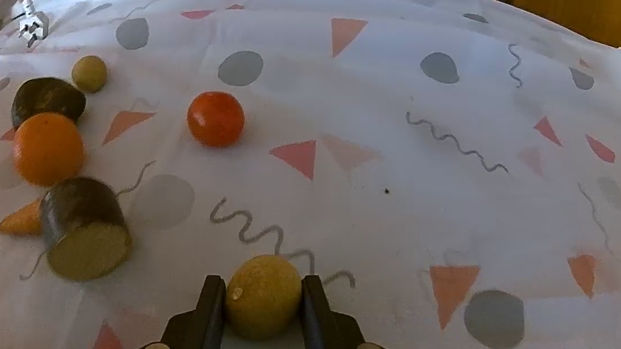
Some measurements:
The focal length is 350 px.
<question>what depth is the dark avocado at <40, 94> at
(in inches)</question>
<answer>Approximately 7 in</answer>
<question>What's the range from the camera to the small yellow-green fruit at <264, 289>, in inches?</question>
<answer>Approximately 4 in</answer>
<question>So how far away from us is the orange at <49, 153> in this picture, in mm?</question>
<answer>Approximately 147 mm</answer>
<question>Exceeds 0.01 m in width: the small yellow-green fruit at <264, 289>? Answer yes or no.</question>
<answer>Yes</answer>
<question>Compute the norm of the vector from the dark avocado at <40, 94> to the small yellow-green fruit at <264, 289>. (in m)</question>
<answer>Approximately 0.18 m</answer>
